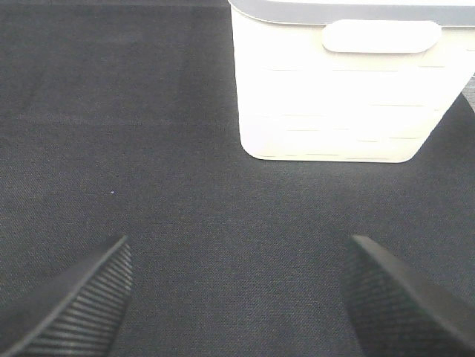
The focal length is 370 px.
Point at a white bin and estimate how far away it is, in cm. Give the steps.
Location: (344, 79)
Edges: (236, 81), (468, 81)
Span in the image = 468 - 236 = 232 px
Real span ~ 21.0 cm
Distance from the camera = focal length * real span / span in the image = 370 * 21.0 / 232 = 33.5 cm
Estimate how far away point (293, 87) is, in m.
0.34
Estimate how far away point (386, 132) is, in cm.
40.0
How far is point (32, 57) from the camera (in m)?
0.58
